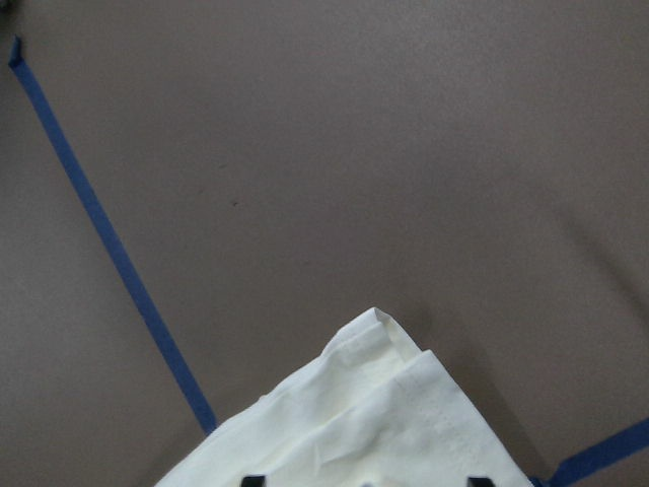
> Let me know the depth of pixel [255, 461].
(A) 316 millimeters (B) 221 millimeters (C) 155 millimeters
(B)
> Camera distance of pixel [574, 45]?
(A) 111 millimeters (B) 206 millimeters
(B)
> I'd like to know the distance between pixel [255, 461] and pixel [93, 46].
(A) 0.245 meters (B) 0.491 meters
(A)
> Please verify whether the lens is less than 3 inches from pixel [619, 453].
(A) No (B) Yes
(A)
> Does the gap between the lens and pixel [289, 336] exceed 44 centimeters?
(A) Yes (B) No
(B)
